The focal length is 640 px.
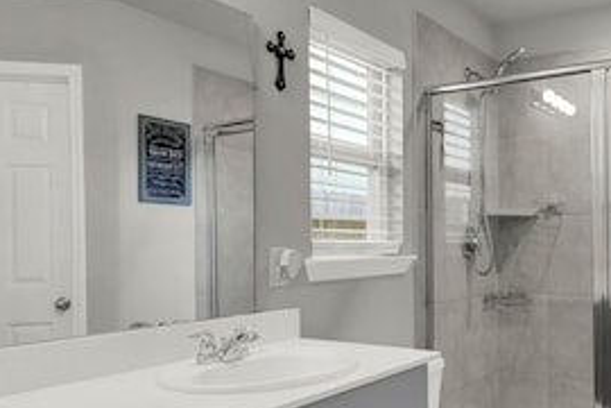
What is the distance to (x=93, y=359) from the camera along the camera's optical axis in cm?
165

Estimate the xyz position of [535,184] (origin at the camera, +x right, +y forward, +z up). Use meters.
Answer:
(1.14, 3.06, 0.10)

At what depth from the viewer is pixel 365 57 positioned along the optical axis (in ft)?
8.67

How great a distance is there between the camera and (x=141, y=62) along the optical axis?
1.85 meters

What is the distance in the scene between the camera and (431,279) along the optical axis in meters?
2.91

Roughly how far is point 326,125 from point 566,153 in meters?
1.22

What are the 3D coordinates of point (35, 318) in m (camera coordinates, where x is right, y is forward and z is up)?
(-0.58, 1.57, -0.26)

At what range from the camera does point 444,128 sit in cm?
303

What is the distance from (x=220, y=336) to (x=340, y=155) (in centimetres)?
89

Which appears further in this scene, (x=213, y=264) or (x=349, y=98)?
(x=349, y=98)

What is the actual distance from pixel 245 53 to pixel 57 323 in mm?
979

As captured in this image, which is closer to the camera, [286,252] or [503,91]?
[286,252]

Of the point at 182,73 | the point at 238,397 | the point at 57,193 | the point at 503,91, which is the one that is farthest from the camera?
the point at 503,91

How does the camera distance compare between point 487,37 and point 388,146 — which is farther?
point 487,37

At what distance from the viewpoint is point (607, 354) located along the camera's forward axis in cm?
249

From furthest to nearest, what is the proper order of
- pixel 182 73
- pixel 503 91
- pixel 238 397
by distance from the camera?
pixel 503 91 > pixel 182 73 > pixel 238 397

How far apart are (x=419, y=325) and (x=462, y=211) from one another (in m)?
0.63

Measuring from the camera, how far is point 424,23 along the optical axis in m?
3.02

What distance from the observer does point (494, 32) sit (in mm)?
3627

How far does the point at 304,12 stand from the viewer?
2.37 m

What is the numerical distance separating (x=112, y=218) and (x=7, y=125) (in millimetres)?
296

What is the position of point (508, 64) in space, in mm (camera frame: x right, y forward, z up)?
(1164, 3603, 796)

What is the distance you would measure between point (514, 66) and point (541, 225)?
105 cm
